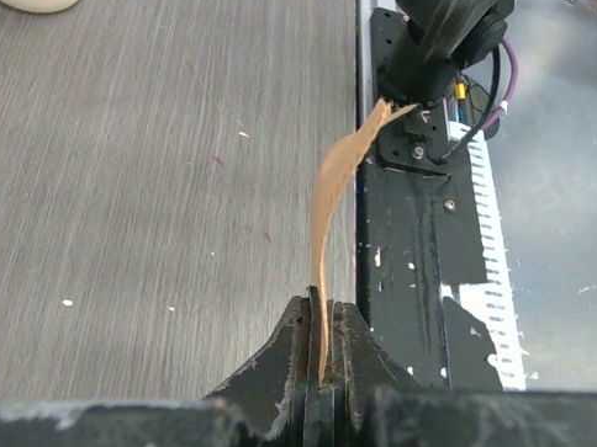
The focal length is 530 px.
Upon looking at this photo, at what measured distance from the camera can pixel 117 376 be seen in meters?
0.32

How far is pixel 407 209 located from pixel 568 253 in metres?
0.16

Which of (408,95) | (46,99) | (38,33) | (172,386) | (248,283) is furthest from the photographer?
(408,95)

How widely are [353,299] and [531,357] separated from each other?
15.2 centimetres

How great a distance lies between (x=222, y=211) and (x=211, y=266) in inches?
1.80

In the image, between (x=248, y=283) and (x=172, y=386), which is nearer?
(x=172, y=386)

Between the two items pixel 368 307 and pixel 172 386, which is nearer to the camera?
pixel 172 386

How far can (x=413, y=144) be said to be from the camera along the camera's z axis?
47.3 centimetres

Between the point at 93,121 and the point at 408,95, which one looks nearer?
the point at 93,121

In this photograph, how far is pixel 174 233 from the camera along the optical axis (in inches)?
14.92

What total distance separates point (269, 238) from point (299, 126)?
0.11 metres

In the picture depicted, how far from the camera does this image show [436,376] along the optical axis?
376 millimetres

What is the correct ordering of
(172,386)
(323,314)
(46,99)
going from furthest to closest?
(46,99) → (172,386) → (323,314)

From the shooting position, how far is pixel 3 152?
1.231ft

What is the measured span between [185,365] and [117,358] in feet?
0.13

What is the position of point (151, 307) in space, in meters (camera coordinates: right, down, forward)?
(-0.094, 0.054, 0.349)

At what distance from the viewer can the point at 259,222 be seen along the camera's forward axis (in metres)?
0.40

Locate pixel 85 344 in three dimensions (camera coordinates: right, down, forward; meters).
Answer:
(-0.128, 0.073, 0.327)

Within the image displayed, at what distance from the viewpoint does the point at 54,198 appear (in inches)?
14.52

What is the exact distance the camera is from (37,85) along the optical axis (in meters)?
0.41

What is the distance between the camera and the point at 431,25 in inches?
15.87

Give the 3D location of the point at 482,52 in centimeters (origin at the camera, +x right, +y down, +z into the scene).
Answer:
(14.7, -13.6, 41.9)

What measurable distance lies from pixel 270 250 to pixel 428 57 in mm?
207
